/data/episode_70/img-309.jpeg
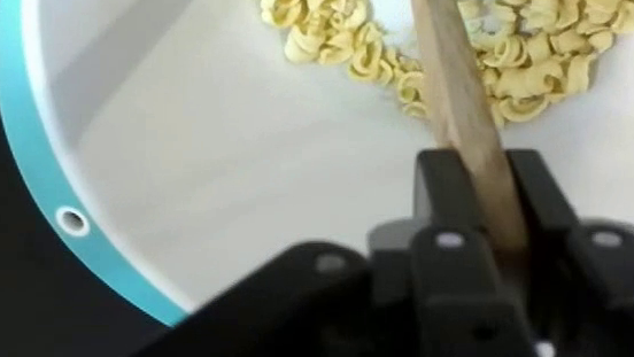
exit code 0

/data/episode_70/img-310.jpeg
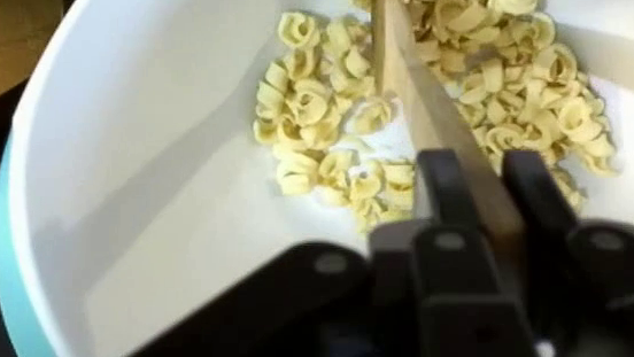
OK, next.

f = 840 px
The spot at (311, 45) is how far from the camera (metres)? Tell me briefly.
Roughly 0.38 m from the viewpoint.
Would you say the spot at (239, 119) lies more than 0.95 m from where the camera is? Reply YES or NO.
NO
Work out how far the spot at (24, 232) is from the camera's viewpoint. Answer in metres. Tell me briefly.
The depth is 0.32 m.
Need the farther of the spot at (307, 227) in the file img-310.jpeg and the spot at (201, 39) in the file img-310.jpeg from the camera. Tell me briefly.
That would be the spot at (307, 227) in the file img-310.jpeg.
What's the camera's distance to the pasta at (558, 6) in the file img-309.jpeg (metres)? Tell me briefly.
Depth: 0.36 m.
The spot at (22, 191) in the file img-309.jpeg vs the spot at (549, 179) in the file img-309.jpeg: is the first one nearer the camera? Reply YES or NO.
NO
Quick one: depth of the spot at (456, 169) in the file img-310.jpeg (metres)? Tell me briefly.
It's roughly 0.16 m from the lens.
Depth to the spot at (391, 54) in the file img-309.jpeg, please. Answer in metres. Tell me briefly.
Somewhere near 0.41 m.
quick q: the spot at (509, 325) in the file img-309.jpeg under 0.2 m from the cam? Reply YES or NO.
YES
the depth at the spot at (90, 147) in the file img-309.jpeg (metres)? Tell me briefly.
Maybe 0.34 m.
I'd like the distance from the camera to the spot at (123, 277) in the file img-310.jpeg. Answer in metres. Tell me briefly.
Around 0.37 m.
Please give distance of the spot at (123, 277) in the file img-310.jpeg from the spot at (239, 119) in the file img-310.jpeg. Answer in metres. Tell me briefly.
Just about 0.09 m.
